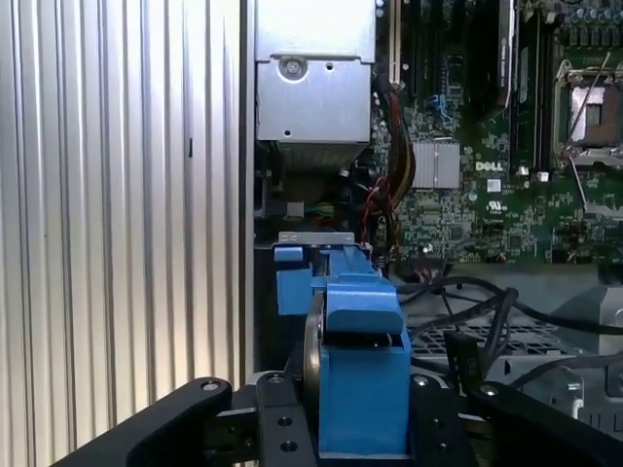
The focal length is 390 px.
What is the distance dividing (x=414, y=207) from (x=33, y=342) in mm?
387

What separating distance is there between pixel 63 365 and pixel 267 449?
0.378m

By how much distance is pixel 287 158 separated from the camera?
261 mm

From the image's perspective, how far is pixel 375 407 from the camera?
10.4cm

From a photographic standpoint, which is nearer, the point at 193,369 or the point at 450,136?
the point at 450,136

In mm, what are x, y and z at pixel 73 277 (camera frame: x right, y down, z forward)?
(-229, 38, 368)

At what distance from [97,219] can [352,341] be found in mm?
339

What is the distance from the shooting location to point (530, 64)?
34.0cm

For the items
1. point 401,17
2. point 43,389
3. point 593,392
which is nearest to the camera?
point 593,392

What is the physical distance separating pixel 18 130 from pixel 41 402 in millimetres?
263

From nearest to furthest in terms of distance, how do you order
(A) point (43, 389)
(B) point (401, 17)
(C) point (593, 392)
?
(C) point (593, 392) → (B) point (401, 17) → (A) point (43, 389)

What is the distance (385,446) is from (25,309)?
15.72 inches

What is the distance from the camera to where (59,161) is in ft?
1.199

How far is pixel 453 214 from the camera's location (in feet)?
1.187

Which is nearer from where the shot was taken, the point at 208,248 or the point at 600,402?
the point at 600,402

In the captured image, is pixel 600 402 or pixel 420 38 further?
pixel 420 38

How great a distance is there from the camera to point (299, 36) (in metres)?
0.207

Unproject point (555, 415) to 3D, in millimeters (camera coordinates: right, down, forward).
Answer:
(64, 46, 100)

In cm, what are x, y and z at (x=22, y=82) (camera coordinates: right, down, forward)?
(-27.3, -14.8, 36.1)

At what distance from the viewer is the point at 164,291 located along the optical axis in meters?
0.375

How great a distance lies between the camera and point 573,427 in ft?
0.307

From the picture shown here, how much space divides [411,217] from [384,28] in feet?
0.565

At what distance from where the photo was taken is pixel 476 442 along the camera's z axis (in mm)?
108
